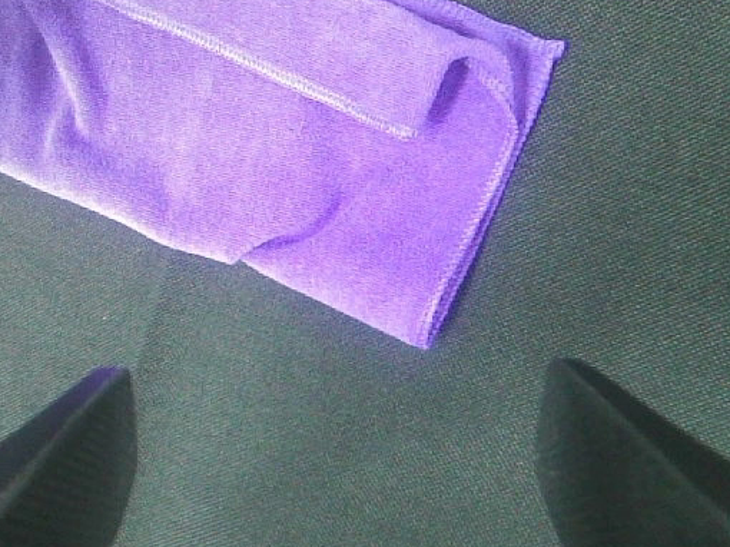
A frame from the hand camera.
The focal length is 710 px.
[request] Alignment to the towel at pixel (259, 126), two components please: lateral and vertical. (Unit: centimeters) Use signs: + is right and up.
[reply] -3.2, 1.0
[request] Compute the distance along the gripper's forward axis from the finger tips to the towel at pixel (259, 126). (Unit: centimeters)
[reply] 21.3
